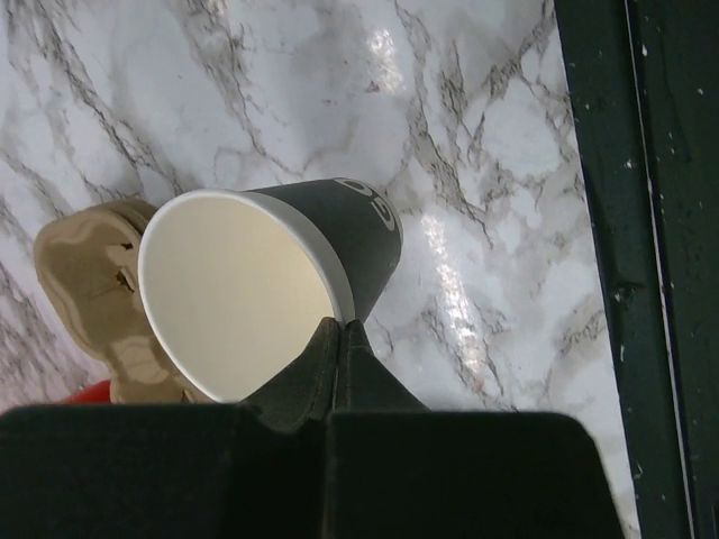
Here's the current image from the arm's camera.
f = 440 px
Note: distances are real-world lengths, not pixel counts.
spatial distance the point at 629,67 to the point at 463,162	4.0 in.
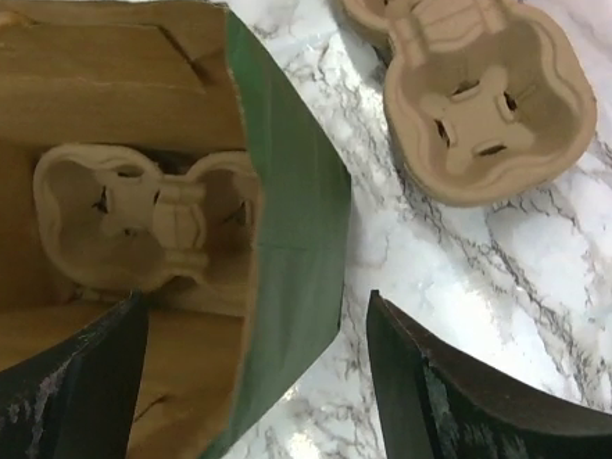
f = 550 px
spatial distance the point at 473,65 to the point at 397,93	2.2 in.
